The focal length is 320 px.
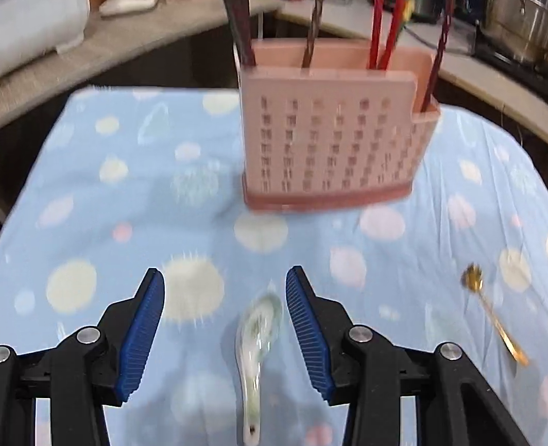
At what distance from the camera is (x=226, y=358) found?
0.221 metres

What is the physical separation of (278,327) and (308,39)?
23.5 centimetres

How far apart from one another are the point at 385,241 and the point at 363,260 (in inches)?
1.33

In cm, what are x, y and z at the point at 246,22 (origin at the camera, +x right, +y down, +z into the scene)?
(-1.3, -12.3, 16.7)

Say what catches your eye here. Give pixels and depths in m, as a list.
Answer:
- pink caddy (331,134): 0.243 m
- counter (119,217): 0.286 m

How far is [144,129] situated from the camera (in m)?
0.364

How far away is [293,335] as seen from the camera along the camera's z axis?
0.236m

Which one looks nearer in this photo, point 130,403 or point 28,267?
point 130,403

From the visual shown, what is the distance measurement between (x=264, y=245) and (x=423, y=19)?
34.82 inches

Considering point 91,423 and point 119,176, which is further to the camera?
point 119,176

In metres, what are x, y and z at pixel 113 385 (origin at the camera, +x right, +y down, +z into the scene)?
(-0.034, 0.038, 0.059)

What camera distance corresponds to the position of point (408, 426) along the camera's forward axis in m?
0.191

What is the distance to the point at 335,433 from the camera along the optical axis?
19.0cm

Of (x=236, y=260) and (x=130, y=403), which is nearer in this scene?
(x=130, y=403)

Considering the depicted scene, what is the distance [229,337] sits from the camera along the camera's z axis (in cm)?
23.1

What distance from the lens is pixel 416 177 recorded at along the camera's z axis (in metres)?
0.348

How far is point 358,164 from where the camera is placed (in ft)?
0.898

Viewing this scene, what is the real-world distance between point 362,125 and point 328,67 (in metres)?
0.067
